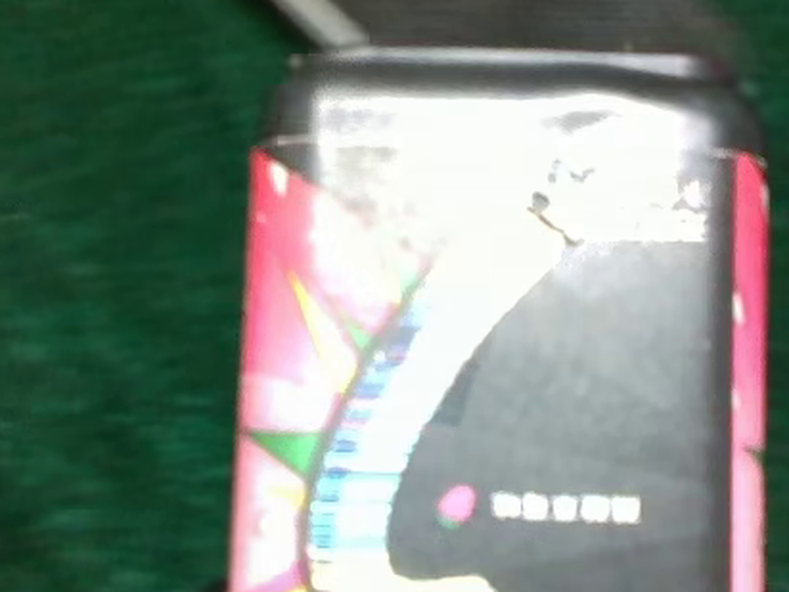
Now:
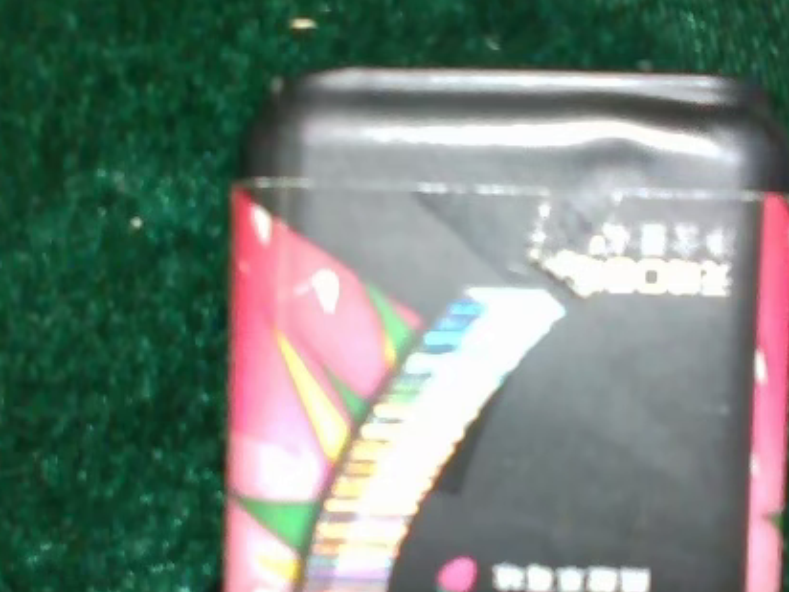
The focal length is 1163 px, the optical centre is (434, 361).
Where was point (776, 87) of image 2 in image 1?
[167, 5]
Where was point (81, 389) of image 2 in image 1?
out of view
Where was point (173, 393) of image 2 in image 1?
out of view
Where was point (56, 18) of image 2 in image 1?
out of view
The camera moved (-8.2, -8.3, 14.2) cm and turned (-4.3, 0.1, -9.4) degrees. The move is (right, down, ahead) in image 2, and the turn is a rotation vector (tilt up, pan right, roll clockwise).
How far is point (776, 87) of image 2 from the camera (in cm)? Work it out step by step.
Match in image 1: (167, 5)
Lens distortion: small
Corrected for the turn = (167, 5) rotated by (4.3, -0.1, 9.4) degrees = (228, -133)
Shift in x = 228 - 776 = -548 px
Pixels from centre = 228 - 434 = -206 px
Depth = (focal length × move right - pixels from centre × move ahead) / shift = (1163 × (-8.2) - (-206) × 14.2) / (-548) = (-9536.6 - (-2925.2)) / (-548) = -6611.4 / (-548) = 12.1 cm
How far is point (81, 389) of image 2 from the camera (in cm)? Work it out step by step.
Match in image 1: out of view, so can't triangulate
Depth by eye ≈ 12.4 cm
